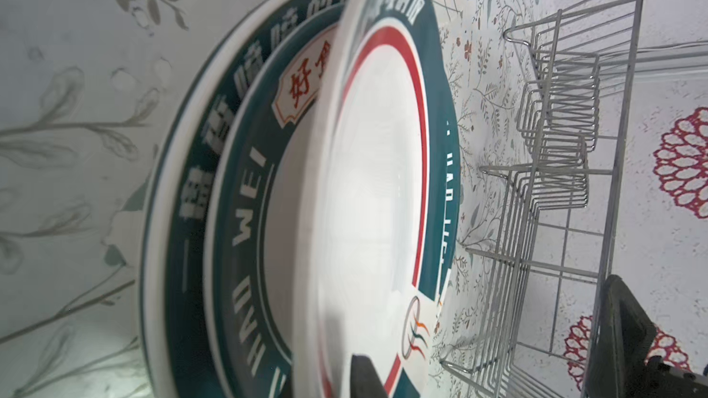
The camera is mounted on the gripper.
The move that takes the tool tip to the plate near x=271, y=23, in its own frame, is 0.018 m left, 0.087 m up and 0.033 m forward.
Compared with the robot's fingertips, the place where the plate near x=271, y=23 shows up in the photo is higher.
